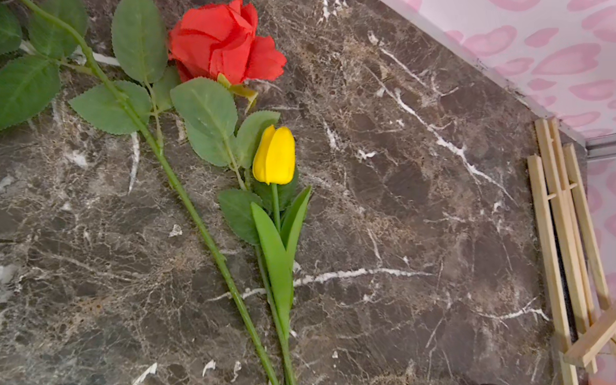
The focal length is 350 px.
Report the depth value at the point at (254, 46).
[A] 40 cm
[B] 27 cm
[B] 27 cm

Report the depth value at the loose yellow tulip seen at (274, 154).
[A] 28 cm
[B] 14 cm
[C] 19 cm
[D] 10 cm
[A] 28 cm

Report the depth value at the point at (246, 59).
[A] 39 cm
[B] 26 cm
[B] 26 cm

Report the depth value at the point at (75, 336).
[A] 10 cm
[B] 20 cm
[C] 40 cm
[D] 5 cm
[B] 20 cm

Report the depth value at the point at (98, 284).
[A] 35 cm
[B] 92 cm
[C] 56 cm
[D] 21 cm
[D] 21 cm

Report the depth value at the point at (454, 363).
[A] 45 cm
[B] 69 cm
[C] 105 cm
[A] 45 cm

